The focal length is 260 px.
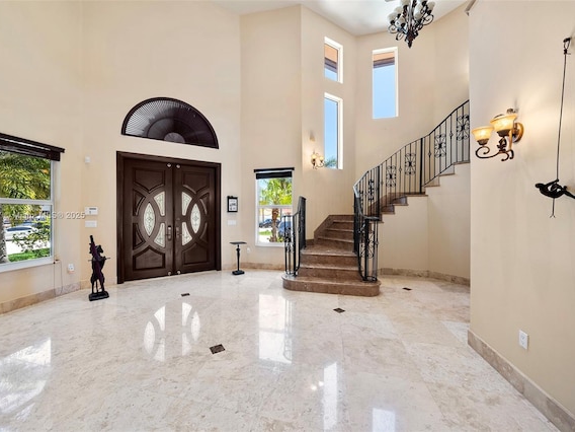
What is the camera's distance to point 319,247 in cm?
553

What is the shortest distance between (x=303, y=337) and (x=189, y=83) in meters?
5.49

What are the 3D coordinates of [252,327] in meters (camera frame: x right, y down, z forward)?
(-0.42, 1.32, 3.09)

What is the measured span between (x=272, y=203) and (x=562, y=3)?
16.5ft

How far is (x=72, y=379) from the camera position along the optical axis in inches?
81.1

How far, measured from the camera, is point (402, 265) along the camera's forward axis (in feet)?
18.5

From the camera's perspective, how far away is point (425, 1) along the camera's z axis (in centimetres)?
381

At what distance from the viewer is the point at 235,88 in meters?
6.16

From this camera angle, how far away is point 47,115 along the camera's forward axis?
3.98m

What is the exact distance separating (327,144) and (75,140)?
5277 millimetres

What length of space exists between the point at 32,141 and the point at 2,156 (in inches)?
16.5

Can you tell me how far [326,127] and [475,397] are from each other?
5.97 metres

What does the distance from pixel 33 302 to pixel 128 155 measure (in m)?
2.81

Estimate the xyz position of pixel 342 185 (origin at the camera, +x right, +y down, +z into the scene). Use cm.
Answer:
(143, -81, 682)

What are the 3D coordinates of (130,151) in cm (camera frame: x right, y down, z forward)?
(-305, -125, 493)

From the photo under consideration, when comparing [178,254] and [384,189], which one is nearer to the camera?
[178,254]

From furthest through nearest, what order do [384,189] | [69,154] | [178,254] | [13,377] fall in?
[384,189], [178,254], [69,154], [13,377]

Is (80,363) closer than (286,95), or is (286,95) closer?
(80,363)

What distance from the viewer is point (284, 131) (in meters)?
6.00

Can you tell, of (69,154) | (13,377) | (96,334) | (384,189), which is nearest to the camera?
(13,377)

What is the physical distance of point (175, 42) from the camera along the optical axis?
540 cm

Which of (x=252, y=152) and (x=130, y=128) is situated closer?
(x=130, y=128)

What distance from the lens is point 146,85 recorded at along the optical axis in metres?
5.08
